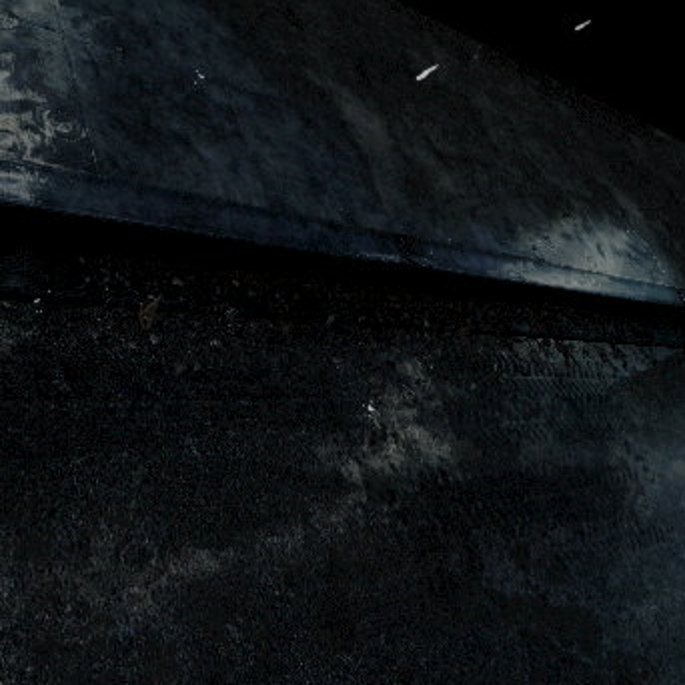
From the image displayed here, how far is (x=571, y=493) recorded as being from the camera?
5362 mm

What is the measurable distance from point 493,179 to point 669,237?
3998mm

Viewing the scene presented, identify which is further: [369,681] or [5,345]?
[369,681]

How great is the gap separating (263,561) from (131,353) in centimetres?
135

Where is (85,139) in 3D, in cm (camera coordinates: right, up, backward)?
(-156, 122, -379)

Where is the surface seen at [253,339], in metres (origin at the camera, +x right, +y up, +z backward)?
(-0.59, 0.01, -4.12)

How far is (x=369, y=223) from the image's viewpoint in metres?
5.23

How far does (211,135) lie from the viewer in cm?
459

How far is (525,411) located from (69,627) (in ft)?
13.6

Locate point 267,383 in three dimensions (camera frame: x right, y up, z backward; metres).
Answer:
(-0.49, -0.26, -3.98)

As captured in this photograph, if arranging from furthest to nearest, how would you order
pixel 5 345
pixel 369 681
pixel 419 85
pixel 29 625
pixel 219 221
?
pixel 419 85 > pixel 219 221 > pixel 369 681 > pixel 5 345 > pixel 29 625

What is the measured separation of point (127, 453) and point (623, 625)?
3.87m

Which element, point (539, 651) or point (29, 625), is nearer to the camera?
point (29, 625)

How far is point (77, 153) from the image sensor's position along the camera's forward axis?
3685mm

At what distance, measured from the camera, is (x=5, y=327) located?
307cm

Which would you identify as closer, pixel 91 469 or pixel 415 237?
pixel 91 469

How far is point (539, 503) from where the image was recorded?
16.5ft

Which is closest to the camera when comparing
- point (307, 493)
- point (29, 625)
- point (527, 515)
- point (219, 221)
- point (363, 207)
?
point (29, 625)

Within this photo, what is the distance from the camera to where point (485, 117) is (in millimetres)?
8127

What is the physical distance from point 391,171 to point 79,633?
15.2 ft

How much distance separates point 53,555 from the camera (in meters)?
2.61

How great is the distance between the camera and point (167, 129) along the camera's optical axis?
170 inches

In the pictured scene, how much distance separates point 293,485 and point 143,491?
3.07 feet
